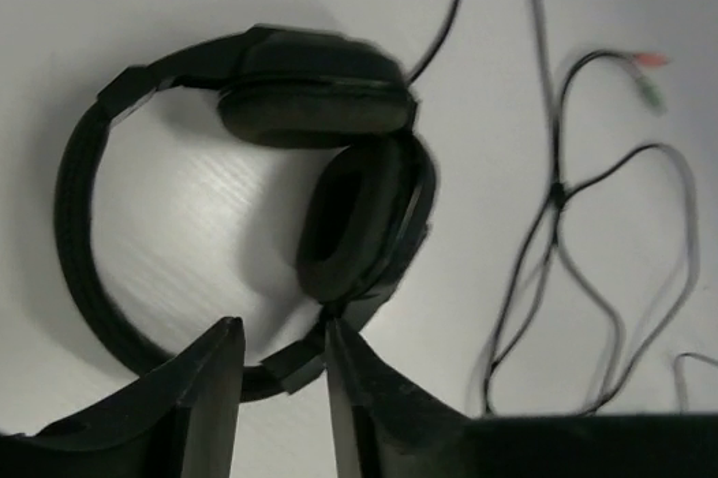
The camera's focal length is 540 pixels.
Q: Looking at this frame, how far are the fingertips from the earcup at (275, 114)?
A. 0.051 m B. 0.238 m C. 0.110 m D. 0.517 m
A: C. 0.110 m
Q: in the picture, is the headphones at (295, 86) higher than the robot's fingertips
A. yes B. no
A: A. yes
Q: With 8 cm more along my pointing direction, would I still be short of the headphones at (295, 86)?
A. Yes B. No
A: A. Yes
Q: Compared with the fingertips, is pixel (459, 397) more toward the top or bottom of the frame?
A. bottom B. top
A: A. bottom
